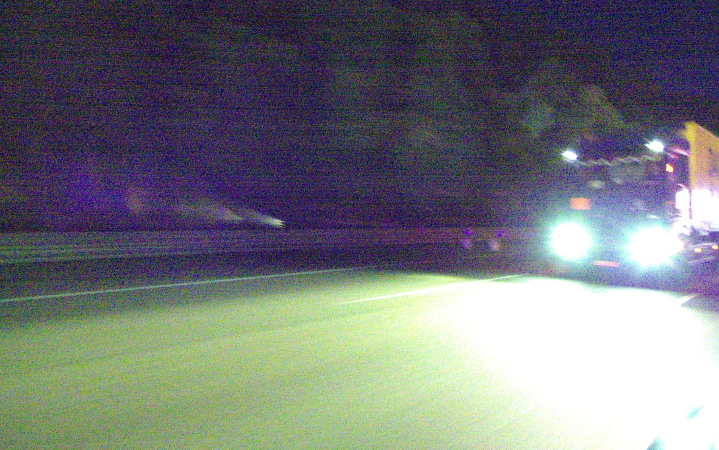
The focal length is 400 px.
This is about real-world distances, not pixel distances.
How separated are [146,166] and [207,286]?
9189mm

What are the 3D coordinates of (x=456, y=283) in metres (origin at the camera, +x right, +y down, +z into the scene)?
(2.23, 1.29, 9.22)

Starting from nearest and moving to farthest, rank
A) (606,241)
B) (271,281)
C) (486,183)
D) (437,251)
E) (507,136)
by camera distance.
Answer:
1. (271,281)
2. (606,241)
3. (437,251)
4. (486,183)
5. (507,136)

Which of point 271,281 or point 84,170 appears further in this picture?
point 84,170

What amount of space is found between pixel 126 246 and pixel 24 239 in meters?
2.27

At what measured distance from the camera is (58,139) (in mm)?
12970

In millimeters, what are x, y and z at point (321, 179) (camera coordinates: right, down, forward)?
(-1957, -2274, 20562)

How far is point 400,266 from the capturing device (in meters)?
12.5

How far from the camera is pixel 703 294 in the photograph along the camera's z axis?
8.08 m

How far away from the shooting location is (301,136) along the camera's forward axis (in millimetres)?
19605

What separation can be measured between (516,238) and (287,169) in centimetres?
1535

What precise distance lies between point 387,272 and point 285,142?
10.5 m

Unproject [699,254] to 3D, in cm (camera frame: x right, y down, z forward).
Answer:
(992, 82, 1154)

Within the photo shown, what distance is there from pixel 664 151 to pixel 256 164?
48.4 feet

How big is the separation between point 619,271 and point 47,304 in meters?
12.8

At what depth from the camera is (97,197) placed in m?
13.8

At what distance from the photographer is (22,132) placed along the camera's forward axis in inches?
522

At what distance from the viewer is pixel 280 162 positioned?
1891 centimetres

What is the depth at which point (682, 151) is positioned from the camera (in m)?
9.23

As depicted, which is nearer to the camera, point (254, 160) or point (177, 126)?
point (177, 126)

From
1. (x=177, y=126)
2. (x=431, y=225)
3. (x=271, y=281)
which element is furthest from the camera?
(x=431, y=225)

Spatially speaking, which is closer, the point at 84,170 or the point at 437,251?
the point at 84,170

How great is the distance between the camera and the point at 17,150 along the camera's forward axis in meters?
13.2
